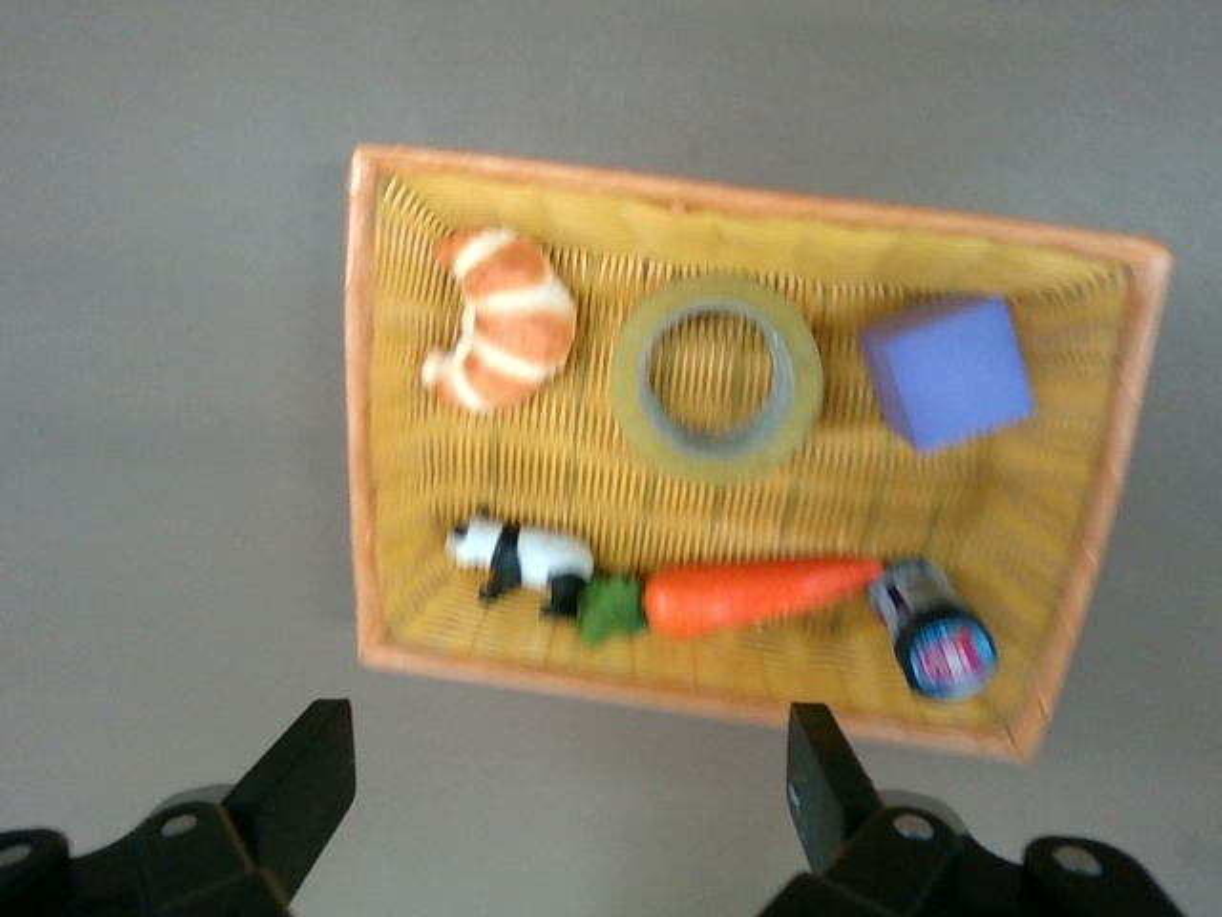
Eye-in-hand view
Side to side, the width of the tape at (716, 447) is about 4.2 in.
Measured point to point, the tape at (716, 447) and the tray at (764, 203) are 5.1 in apart.
